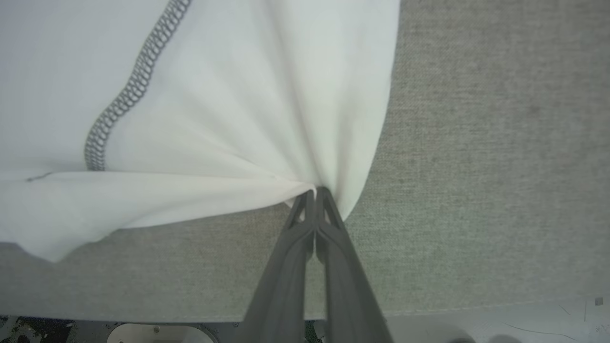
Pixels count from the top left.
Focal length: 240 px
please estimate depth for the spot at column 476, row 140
around 101 millimetres
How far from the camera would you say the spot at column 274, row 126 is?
around 102 millimetres
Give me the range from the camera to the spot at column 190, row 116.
around 102 millimetres
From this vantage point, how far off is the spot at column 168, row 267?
around 114 millimetres
